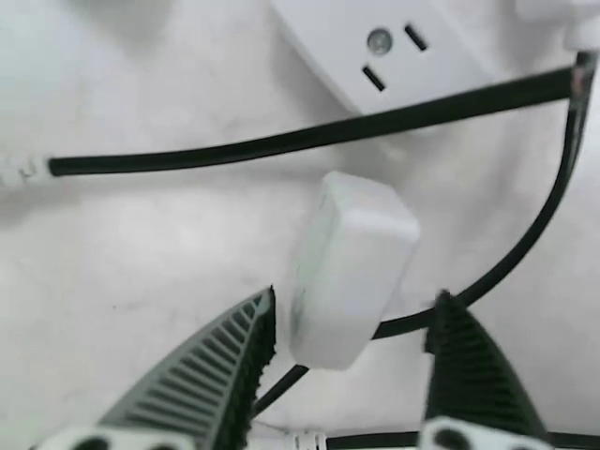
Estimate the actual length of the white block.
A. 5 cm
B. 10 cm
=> A.
